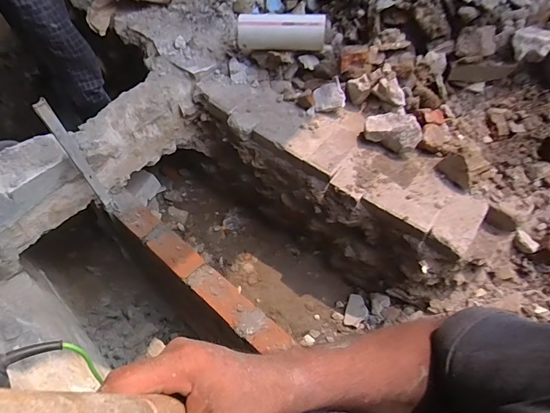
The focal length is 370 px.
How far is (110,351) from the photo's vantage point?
1.334 meters

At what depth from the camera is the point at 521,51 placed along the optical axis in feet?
4.158

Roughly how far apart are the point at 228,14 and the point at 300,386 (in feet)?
5.124

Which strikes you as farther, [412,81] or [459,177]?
[412,81]

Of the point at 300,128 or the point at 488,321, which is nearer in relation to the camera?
the point at 488,321

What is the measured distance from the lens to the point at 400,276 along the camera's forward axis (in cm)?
125.7

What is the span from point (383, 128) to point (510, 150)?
1.407ft

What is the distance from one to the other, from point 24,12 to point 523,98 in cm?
174.5

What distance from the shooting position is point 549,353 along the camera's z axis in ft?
0.790

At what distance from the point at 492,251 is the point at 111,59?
1.804 metres

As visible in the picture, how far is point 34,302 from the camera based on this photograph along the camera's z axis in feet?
3.386

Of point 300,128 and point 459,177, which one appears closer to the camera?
point 459,177

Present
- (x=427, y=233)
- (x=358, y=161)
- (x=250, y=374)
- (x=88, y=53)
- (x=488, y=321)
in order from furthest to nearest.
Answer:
(x=88, y=53), (x=358, y=161), (x=427, y=233), (x=488, y=321), (x=250, y=374)

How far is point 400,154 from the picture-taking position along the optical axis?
124.1cm

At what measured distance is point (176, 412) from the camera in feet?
0.719

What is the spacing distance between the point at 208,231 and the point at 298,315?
20.52 inches

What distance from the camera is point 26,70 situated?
7.248 feet

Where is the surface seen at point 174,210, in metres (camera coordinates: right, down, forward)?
(-0.458, 0.017, 1.667)

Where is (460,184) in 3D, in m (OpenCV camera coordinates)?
(0.571, -0.068, 1.170)

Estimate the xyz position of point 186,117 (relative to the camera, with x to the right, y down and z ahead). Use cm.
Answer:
(-34.5, -34.4, 143.0)

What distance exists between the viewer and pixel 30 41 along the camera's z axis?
4.675 ft

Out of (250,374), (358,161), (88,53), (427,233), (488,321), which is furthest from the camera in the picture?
(88,53)

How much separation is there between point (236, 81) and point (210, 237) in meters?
0.647
